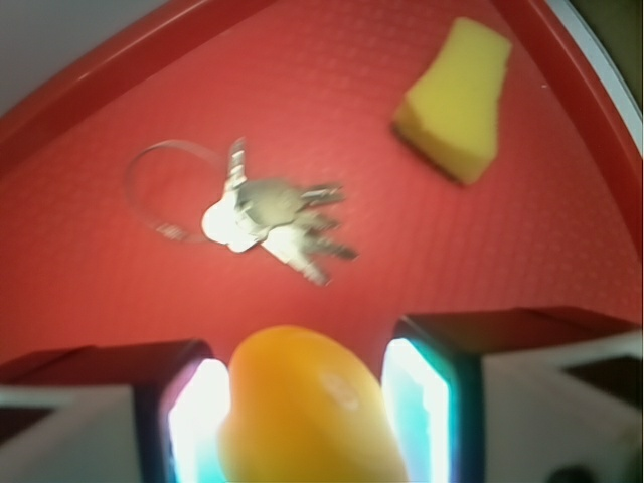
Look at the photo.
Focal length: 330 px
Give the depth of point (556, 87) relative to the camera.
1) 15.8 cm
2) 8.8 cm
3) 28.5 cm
1
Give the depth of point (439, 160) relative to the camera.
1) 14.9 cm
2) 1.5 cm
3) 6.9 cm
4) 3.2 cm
1
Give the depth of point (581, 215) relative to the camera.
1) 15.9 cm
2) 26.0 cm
1
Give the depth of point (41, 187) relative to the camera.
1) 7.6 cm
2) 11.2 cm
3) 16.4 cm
3
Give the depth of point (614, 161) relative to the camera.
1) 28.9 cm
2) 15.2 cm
2
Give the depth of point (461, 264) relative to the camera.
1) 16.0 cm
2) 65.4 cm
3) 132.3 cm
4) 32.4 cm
1
